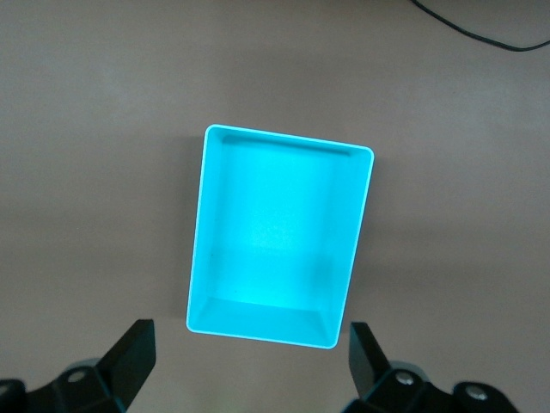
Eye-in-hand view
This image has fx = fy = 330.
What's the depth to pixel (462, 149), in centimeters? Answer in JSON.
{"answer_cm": 56.3}
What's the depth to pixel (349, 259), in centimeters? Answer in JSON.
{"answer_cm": 47.0}
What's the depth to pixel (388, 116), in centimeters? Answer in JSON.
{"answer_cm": 55.2}
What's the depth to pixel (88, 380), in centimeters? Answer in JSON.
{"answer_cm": 10.5}
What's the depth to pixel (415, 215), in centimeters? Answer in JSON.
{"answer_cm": 58.3}
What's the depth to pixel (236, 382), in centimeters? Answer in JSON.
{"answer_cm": 64.0}
